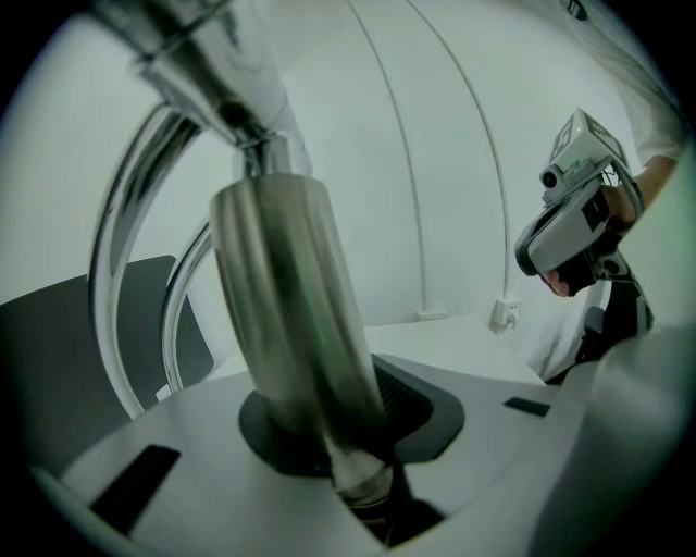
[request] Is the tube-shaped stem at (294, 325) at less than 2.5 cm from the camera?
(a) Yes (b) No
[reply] b
